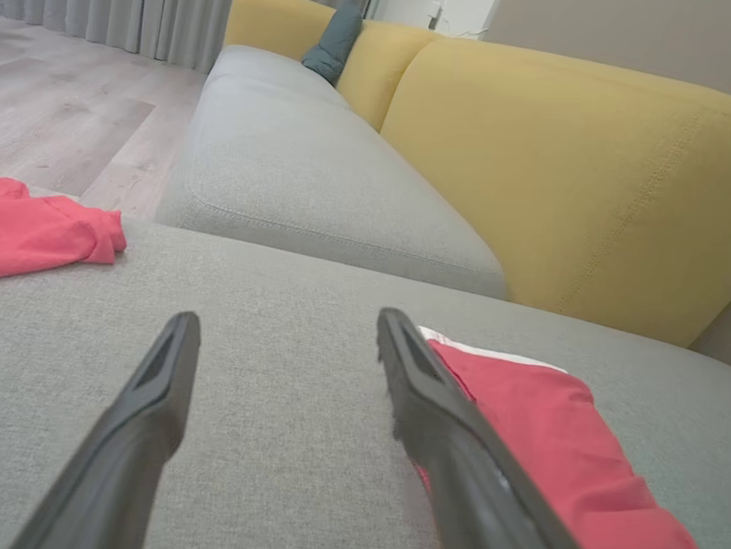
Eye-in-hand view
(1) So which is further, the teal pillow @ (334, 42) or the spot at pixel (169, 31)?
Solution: I'd go with the spot at pixel (169, 31).
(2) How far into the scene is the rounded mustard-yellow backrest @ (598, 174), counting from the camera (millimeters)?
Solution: It's roughly 734 mm from the lens.
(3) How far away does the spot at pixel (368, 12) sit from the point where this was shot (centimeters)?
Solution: Approximately 334.7 cm.
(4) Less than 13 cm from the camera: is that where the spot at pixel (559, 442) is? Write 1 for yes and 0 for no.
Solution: 0
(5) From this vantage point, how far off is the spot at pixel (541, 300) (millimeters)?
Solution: Around 782 mm.
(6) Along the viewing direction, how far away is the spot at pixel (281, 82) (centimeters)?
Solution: Roughly 155.5 cm.
